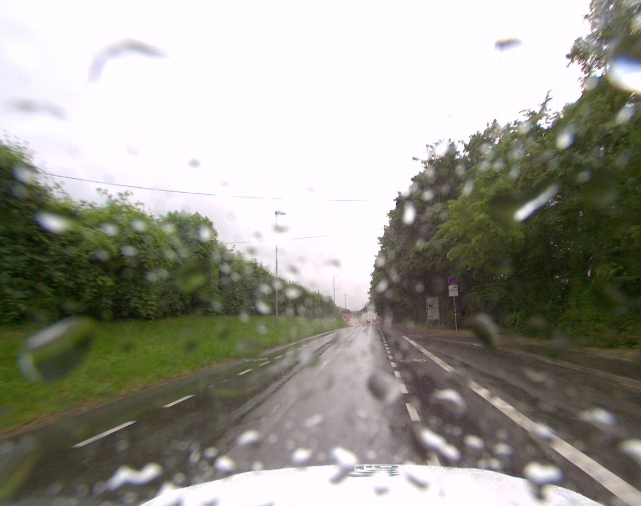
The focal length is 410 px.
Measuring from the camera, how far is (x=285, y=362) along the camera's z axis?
42.4ft

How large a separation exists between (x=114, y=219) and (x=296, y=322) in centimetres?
2242

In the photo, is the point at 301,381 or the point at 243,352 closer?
the point at 301,381

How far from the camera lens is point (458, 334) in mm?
22238

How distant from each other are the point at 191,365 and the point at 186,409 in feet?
19.5

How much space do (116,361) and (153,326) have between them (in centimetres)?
413

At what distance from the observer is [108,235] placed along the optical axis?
1163 cm

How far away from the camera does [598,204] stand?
1111cm

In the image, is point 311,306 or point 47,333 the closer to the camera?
point 47,333

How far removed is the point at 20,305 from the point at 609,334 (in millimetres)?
15306

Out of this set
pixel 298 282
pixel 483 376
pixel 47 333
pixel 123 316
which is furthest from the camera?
pixel 298 282

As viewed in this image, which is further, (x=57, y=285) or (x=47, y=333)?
(x=57, y=285)

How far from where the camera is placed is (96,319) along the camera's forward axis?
12098mm

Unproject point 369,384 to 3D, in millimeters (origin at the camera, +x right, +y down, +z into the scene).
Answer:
(1027, 2718, 8213)

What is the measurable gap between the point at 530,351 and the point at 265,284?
20.6 metres

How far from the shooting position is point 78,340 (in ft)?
32.5

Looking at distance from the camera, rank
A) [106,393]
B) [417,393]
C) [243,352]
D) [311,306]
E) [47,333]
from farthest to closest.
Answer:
1. [311,306]
2. [243,352]
3. [47,333]
4. [106,393]
5. [417,393]

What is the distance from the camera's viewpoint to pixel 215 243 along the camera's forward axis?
59.4 feet

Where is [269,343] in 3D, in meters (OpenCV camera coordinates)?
(-2.37, 4.32, 19.49)

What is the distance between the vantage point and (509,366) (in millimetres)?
10202

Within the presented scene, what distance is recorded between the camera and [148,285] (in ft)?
47.0

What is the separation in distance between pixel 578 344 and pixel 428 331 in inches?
575

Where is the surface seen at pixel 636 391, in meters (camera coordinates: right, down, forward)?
(5.72, 2.45, 6.64)
